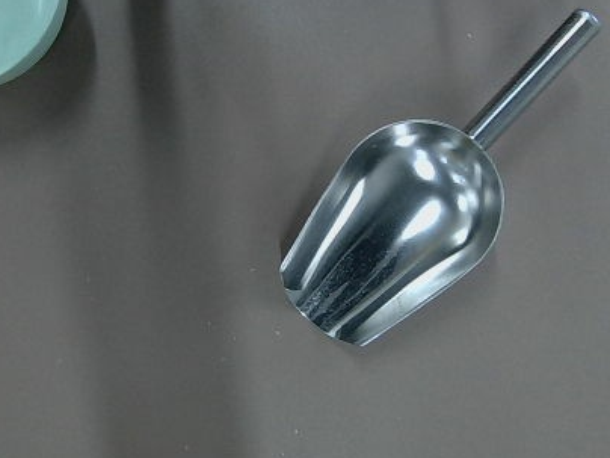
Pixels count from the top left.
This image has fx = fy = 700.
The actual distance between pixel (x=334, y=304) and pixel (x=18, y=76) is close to 248 mm.
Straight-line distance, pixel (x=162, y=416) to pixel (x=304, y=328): 104 mm.
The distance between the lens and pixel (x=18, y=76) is 445 mm.
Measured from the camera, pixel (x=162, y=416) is 436 mm away.
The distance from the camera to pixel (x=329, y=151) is 439 mm.
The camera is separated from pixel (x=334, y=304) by 421 mm.
